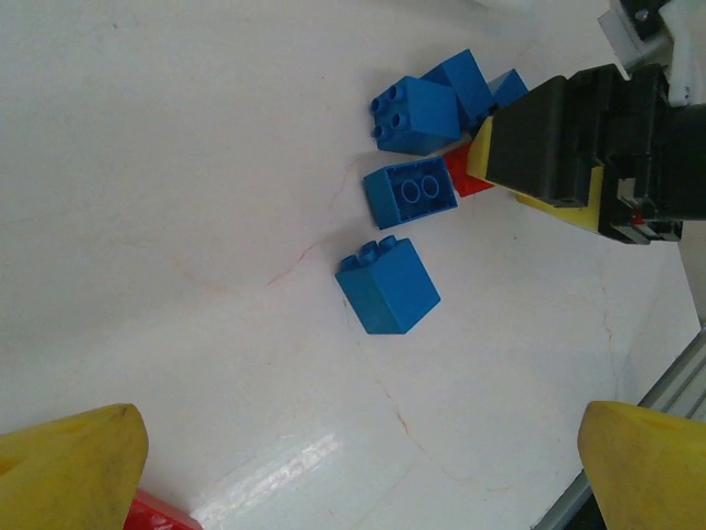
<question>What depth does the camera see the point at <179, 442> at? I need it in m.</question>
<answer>0.179 meters</answer>
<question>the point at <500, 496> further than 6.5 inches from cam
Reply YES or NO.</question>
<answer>YES</answer>
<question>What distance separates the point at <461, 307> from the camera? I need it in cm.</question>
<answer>28.1 centimeters</answer>
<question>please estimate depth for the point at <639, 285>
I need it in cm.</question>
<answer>42.4 centimeters</answer>
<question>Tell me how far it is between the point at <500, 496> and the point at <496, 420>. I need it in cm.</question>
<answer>4.8 centimeters</answer>
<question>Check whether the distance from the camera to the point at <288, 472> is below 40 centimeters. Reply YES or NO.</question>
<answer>YES</answer>
